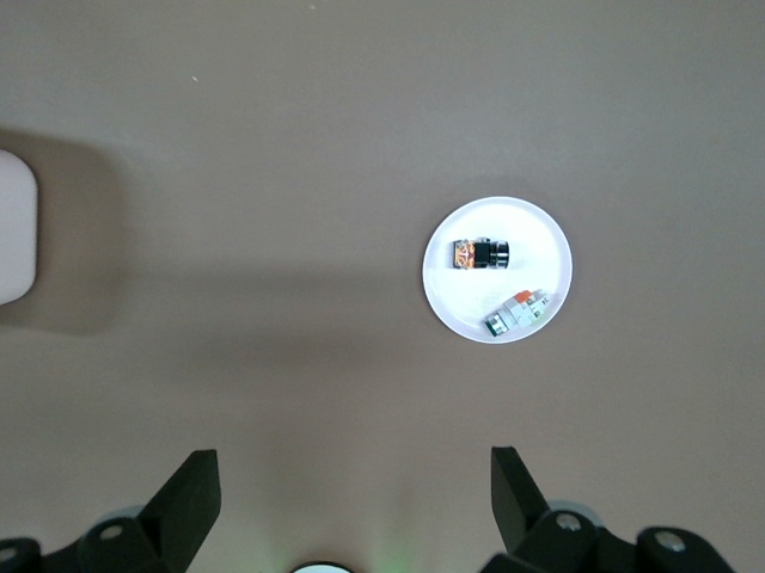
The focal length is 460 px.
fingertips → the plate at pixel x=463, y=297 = 44.9 centimetres
